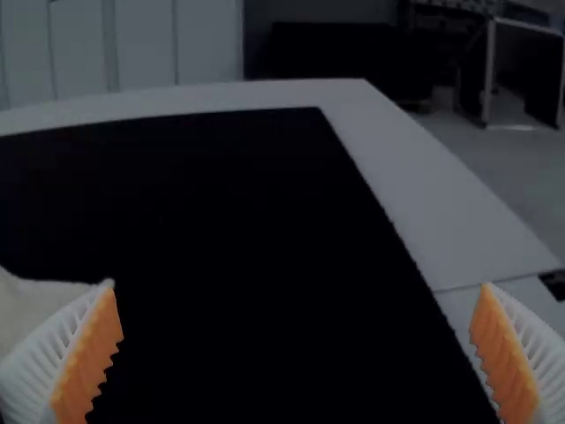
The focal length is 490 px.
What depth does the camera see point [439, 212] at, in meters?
0.572 m
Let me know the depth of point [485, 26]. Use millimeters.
2816 mm
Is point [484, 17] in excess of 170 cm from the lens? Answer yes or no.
yes
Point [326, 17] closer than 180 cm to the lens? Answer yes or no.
no
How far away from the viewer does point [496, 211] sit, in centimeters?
57.6 cm
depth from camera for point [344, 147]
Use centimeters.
70.8 cm
